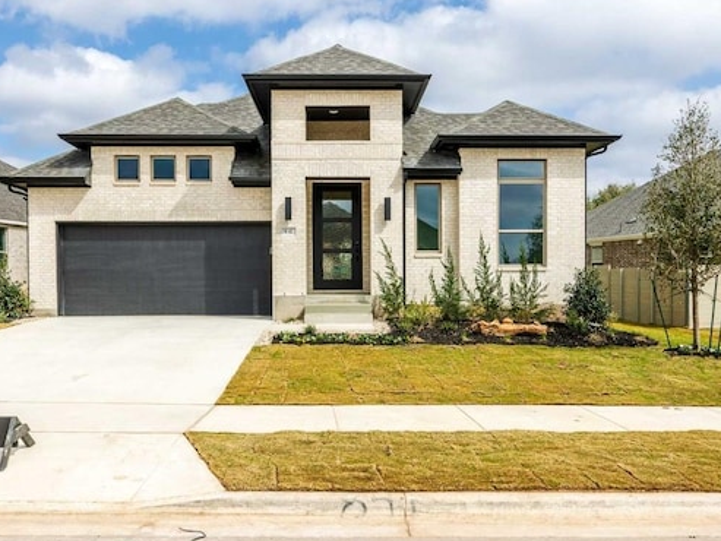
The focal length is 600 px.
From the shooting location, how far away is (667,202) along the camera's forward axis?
12673mm

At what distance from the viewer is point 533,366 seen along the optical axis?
1108 cm

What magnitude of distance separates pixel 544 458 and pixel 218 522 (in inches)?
128

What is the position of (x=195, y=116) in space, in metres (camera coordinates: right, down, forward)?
(-4.84, -4.52, 17.28)

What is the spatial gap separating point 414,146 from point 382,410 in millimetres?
10300

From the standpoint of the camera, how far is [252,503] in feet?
16.5

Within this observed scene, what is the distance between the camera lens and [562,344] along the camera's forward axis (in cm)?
1302

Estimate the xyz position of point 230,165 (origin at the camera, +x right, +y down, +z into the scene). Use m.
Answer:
(-3.66, -2.94, 16.63)

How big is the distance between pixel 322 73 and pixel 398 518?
12.6 m

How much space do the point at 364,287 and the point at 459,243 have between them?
2.80 metres

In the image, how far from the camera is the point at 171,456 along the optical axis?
19.9 feet

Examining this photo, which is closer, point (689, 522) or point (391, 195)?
point (689, 522)

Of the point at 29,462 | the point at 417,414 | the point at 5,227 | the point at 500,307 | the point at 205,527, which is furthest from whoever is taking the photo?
the point at 5,227

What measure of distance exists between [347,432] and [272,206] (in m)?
9.43

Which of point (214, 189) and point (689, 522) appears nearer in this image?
point (689, 522)

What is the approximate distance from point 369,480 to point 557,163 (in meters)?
12.9

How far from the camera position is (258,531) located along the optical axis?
4.68m

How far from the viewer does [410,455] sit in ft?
20.1

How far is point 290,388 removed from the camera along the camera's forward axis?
366 inches

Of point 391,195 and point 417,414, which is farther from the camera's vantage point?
point 391,195

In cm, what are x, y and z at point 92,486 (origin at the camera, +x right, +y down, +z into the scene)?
(-242, 195, 533)

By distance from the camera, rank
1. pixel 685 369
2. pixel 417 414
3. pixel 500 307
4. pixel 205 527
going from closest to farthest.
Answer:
pixel 205 527
pixel 417 414
pixel 685 369
pixel 500 307

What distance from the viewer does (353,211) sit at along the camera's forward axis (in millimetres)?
17321
